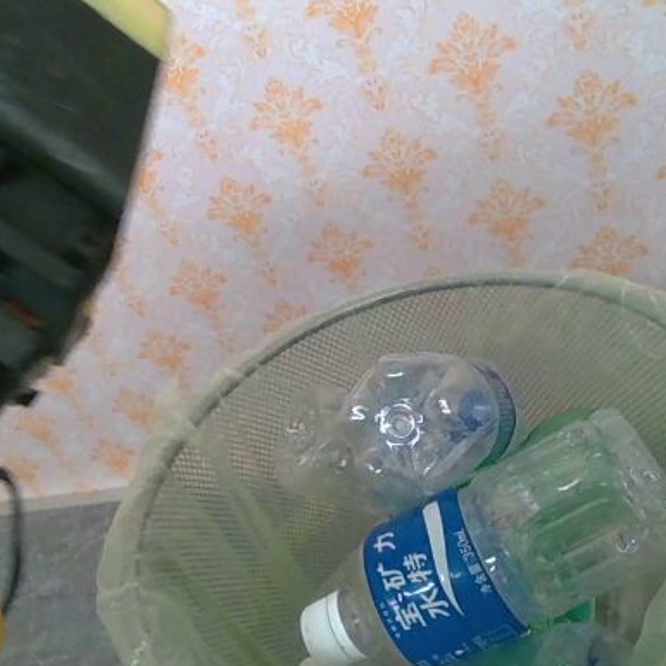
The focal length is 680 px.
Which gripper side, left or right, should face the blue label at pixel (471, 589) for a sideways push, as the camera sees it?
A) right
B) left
A)
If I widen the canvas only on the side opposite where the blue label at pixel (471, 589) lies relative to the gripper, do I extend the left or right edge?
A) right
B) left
B)
